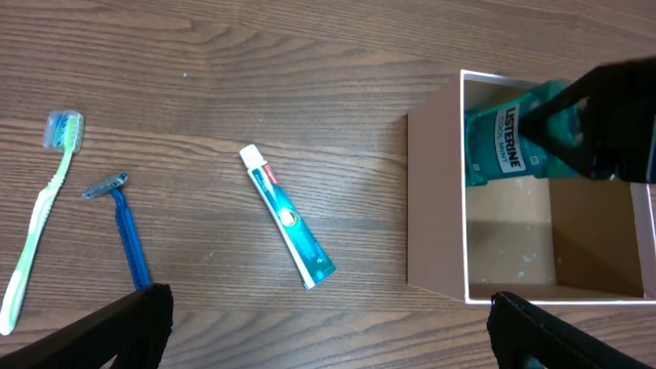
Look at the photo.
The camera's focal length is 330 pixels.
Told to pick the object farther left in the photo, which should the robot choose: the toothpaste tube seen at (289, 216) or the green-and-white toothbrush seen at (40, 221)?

the green-and-white toothbrush

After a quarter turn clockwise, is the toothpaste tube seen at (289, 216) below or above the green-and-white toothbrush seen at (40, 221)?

below

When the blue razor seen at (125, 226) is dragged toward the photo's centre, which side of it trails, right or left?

left

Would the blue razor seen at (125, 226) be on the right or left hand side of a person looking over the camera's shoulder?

left

